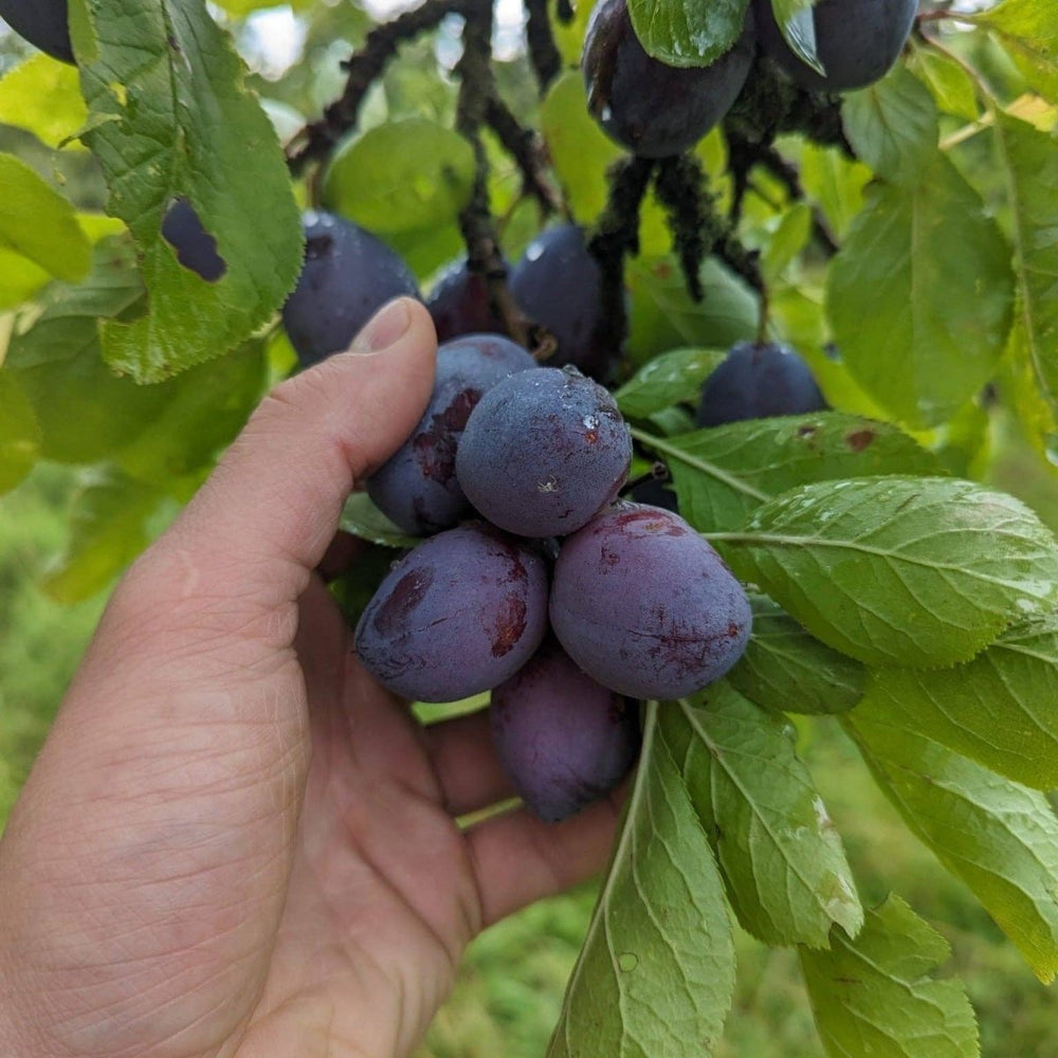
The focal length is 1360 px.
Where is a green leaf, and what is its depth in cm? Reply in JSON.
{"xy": [779, 460], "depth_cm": 28.1}
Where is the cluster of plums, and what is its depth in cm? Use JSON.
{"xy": [542, 576], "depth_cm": 25.9}
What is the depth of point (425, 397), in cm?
27.9
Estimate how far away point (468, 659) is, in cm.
24.9
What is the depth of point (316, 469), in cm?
27.8
